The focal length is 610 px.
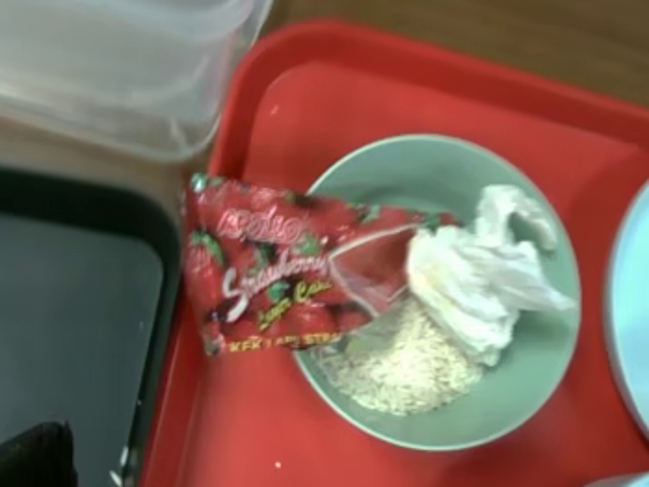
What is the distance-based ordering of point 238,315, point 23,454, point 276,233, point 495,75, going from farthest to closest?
point 495,75 → point 276,233 → point 238,315 → point 23,454

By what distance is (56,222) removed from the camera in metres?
0.249

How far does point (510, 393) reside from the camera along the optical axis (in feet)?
0.803

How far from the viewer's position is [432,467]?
0.255 metres

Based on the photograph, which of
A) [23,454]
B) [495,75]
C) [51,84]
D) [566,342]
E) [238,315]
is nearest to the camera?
[23,454]

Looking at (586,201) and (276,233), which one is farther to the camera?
(586,201)

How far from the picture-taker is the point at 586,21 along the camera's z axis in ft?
1.060

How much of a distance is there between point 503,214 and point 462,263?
2.4cm

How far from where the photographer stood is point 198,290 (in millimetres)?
183

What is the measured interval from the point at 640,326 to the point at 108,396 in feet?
0.797

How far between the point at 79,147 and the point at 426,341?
166mm

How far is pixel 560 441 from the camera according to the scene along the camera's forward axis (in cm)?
26.7

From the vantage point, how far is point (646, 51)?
0.327 m

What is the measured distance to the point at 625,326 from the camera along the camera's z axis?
0.927 feet

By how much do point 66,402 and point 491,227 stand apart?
17.6cm

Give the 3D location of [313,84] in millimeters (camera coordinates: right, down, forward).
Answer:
(-5, -74, 283)

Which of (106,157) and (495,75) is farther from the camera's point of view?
(495,75)

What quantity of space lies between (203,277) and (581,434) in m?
0.193

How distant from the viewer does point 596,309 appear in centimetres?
28.5

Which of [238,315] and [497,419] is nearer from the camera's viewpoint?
[238,315]

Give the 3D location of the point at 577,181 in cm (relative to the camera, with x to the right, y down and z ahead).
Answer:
(12.8, -3.2, 29.7)

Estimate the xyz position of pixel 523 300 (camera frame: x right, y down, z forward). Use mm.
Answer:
(75, 21, 223)

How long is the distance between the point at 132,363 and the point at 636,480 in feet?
0.666
